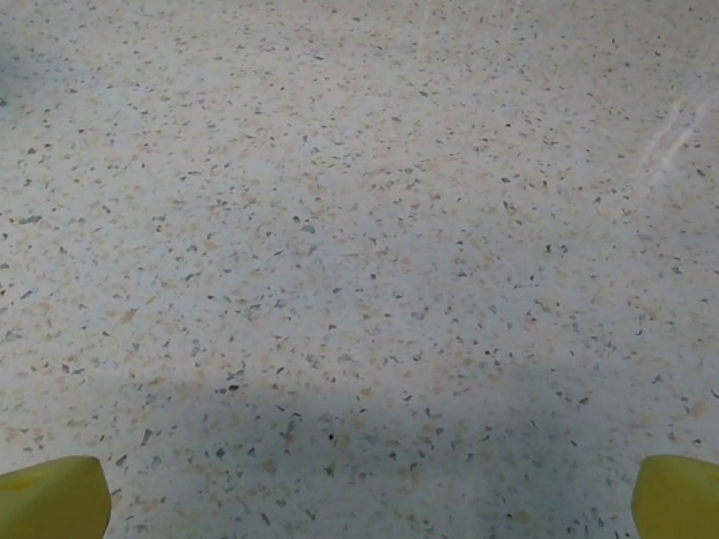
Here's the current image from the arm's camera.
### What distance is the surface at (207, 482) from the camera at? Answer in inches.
That's 5.7 inches.

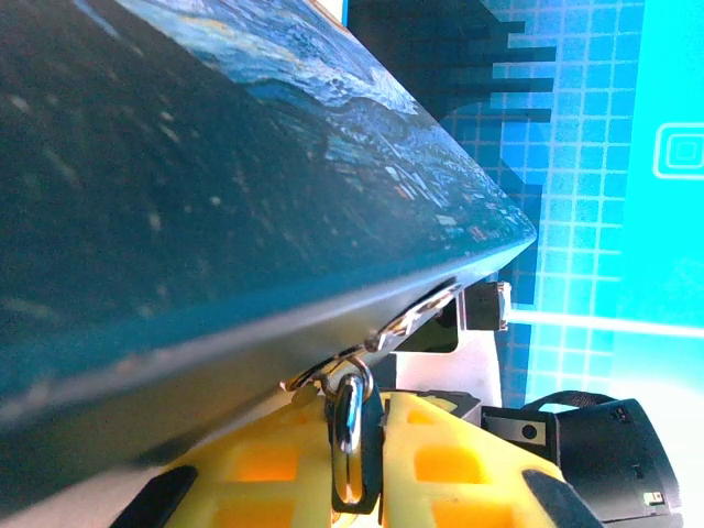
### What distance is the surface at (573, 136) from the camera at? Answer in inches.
That's 23.8 inches.

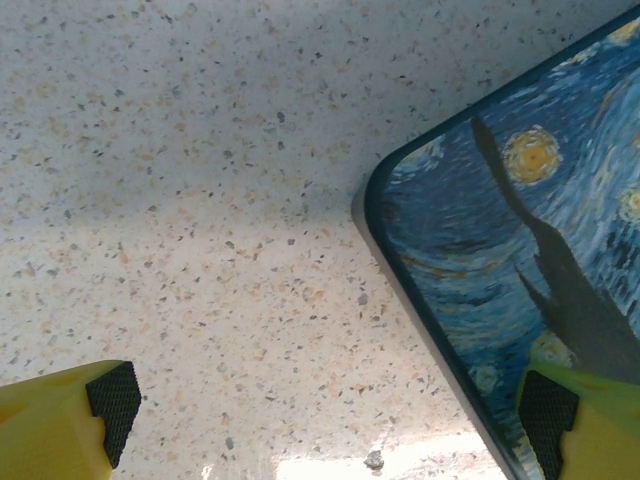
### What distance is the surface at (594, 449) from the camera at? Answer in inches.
That's 2.7 inches.

